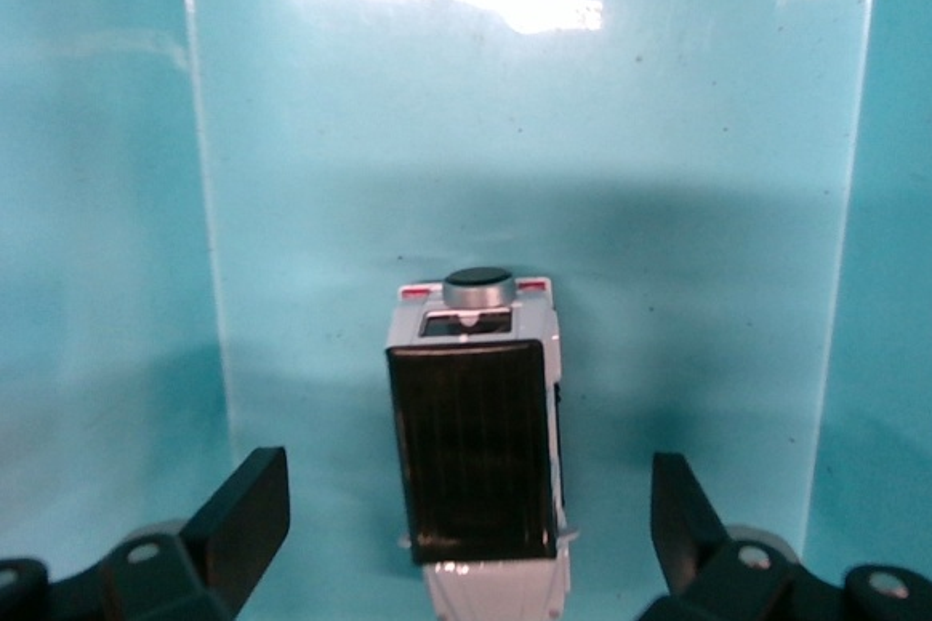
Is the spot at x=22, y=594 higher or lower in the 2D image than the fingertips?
lower
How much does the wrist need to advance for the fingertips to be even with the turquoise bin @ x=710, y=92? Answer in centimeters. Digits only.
5.1
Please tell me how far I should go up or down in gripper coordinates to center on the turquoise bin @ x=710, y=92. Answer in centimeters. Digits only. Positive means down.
-10.4
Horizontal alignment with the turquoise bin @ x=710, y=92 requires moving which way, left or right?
right
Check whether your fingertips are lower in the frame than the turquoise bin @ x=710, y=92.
yes
